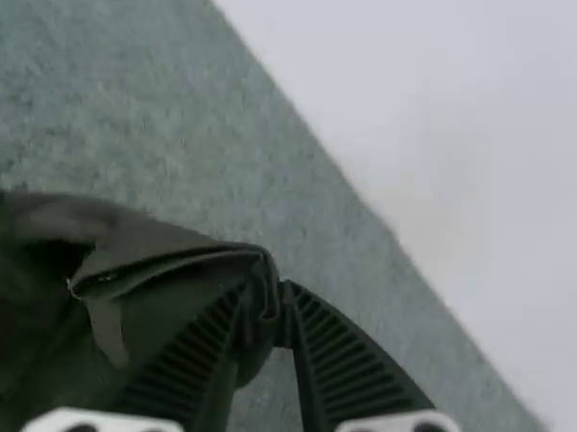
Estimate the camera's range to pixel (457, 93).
Maybe 37.5 cm.
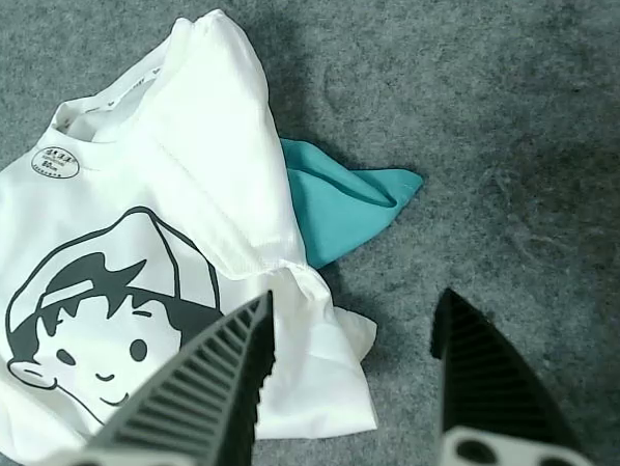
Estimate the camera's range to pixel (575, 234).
Maybe 24.9 cm.
